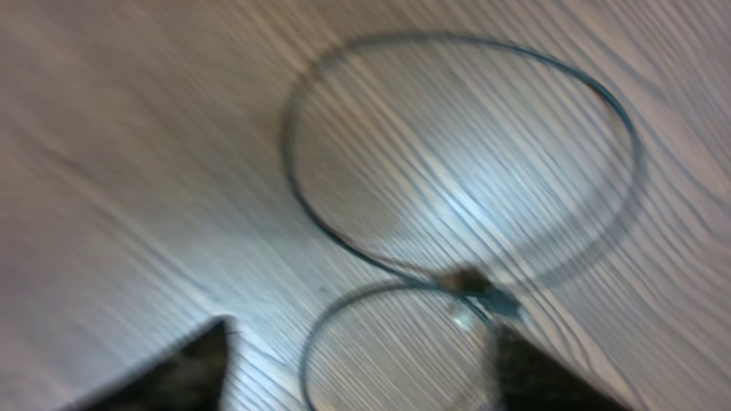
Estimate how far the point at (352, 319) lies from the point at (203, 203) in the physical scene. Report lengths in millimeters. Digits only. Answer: 120
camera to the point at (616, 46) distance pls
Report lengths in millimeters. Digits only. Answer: 208
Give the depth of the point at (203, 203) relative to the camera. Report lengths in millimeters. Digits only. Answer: 231
